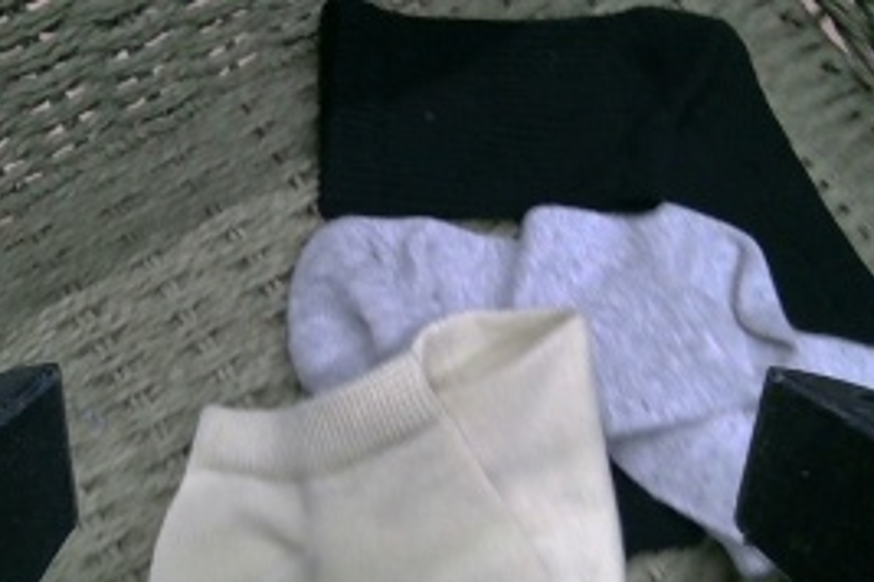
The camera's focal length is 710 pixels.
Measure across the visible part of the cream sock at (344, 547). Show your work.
Actual span ≈ 11.8 cm
Edge pixels: (158, 547), (617, 547)
Span in pixels = 617 − 158 = 459 px
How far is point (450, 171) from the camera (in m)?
0.22
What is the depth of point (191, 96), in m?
0.22
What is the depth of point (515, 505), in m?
0.17
